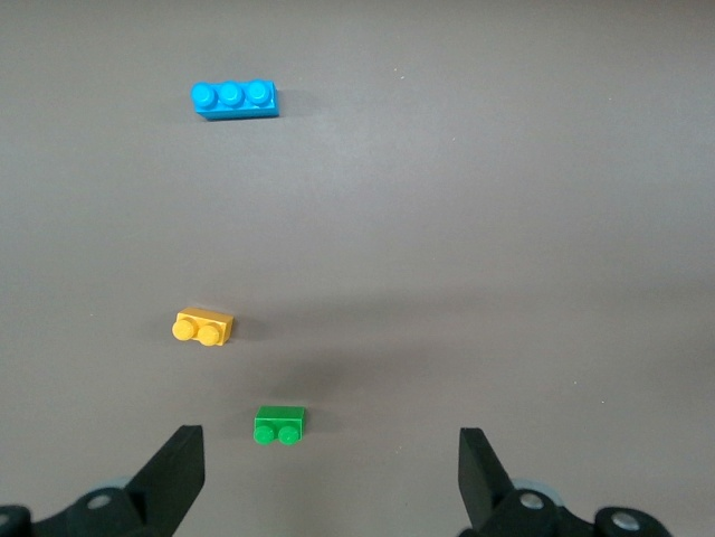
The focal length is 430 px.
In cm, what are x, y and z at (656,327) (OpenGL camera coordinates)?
(42.2, -7.7, -61.3)

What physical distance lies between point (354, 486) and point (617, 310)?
0.452 m

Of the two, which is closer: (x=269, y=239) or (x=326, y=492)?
(x=269, y=239)

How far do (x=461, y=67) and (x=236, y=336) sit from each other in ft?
1.517

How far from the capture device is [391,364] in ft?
1.983

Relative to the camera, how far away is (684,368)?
2.046 feet

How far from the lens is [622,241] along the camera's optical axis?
23.38 inches

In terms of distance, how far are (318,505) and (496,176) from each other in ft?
1.737

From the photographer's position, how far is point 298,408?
0.603 metres

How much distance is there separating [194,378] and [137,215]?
0.761 feet

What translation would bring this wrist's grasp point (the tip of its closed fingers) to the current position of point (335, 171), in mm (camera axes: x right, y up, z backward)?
(-23, 195, -402)

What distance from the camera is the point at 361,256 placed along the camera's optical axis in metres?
0.583

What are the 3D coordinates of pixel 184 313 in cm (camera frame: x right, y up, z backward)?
(-22.4, -5.1, -55.0)

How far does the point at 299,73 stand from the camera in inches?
21.55

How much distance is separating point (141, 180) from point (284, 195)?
0.607 ft

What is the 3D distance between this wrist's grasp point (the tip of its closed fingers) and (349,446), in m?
0.491

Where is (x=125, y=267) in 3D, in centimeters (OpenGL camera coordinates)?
(-31.2, 0.7, -57.1)

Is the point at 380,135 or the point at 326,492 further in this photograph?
the point at 326,492

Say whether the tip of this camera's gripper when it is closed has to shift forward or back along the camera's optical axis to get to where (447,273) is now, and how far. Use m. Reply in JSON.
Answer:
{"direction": "forward", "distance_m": 0.426}

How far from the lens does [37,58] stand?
0.531 m

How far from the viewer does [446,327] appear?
600 mm

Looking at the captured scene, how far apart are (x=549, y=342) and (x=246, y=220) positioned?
17.75 inches

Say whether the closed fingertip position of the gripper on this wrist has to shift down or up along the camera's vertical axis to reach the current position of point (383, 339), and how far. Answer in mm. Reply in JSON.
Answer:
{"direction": "down", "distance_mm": 29}

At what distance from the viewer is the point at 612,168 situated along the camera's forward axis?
58.0 centimetres

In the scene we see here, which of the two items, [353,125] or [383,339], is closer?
[353,125]
